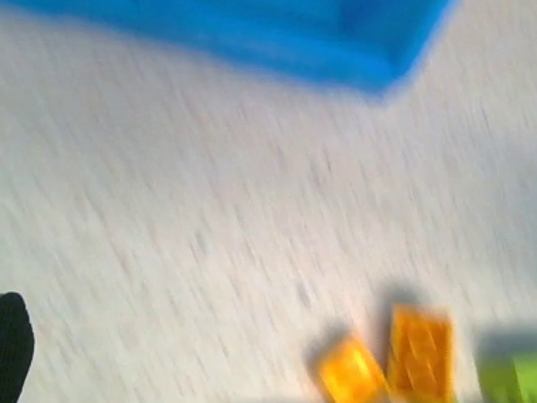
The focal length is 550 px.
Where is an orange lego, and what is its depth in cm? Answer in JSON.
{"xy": [419, 369], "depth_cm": 29.7}
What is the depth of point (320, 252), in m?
0.324
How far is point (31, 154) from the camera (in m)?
0.272
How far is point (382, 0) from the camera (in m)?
0.352
